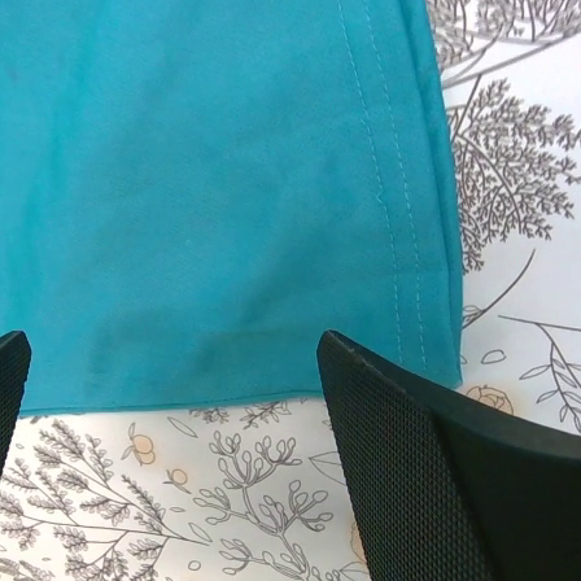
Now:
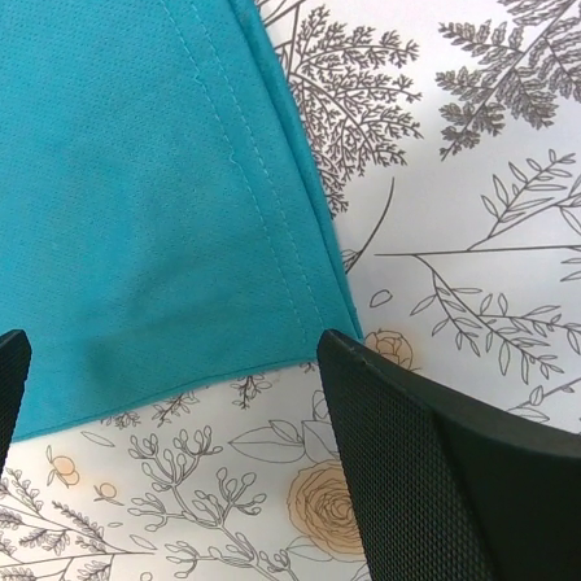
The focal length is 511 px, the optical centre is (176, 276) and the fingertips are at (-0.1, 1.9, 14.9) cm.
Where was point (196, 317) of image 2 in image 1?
[307, 334]
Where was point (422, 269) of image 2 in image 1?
[542, 338]
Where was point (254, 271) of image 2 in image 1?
[372, 303]
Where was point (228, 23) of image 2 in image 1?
[407, 78]
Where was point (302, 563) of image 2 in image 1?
out of view
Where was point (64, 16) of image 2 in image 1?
[250, 40]
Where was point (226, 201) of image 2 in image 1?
[363, 234]
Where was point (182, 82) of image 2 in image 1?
[347, 120]
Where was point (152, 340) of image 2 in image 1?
[259, 346]
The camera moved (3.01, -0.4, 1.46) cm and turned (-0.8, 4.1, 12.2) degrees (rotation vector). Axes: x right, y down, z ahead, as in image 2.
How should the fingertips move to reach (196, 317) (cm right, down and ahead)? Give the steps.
Match in image 1: (307, 334)
Lens distortion: small
Without the rotation = (307, 334) rotated by (0.8, -4.1, -12.2) degrees = (277, 301)
Shift in x = 277 - 196 = 81 px
Pixels from centre = 277 - 176 = 101 px
Depth = (focal length * move right - pixels from centre * move ahead) / shift = (511 * 3.01 - 101 * 1.46) / 81 = (1538.11 - 147.46) / 81 = 1390.65 / 81 = 17.2 cm
Right of the camera = (x - centre x) * depth / focal length = (196 - 176) * 17.2 / 511 = 0.7 cm
Down from the camera = (y - centre y) * depth / focal length = (317 - 276) * 17.2 / 511 = 1.4 cm
Offset = (right, down, depth) - fingertips = (0.7, 1.4, 17.2) - (-0.1, 1.9, 14.9) = (0.8, -0.5, 2.3) cm
Between the fingers? no
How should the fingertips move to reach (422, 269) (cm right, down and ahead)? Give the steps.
Match in image 1: (542, 338)
Lens distortion: small
Without the rotation = (542, 338) rotated by (0.8, -4.1, -12.2) degrees = (493, 257)
Shift in x = 493 - 422 = 71 px
Pixels from centre = 493 - 176 = 317 px
Depth = (focal length * move right - pixels from centre * move ahead) / shift = (511 * 3.01 - 317 * 1.46) / 71 = (1538.11 - 462.82) / 71 = 1075.29 / 71 = 15.1 cm
Right of the camera = (x - centre x) * depth / focal length = (422 - 176) * 15.1 / 511 = 7.3 cm
Down from the camera = (y - centre y) * depth / focal length = (269 - 276) * 15.1 / 511 = -0.2 cm
Offset = (right, down, depth) - fingertips = (7.3, -0.2, 15.1) - (-0.1, 1.9, 14.9) = (7.4, -2.1, 0.2) cm
Between the fingers? no
